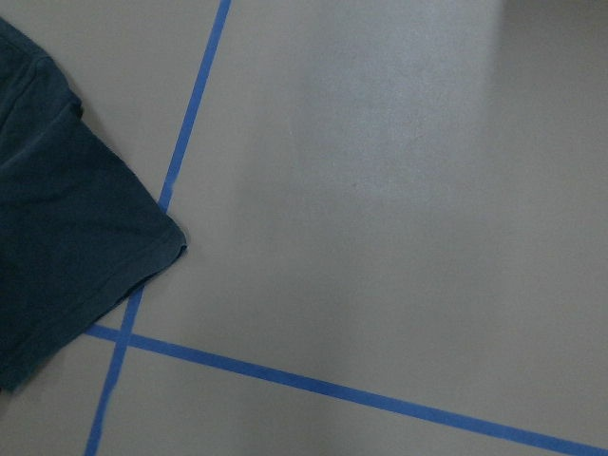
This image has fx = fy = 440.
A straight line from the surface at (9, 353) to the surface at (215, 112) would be 26.4 centimetres long.
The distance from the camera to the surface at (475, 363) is 33.9 centimetres.
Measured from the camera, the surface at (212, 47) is 40.3 centimetres away.
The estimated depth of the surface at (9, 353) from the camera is 35.8 centimetres.
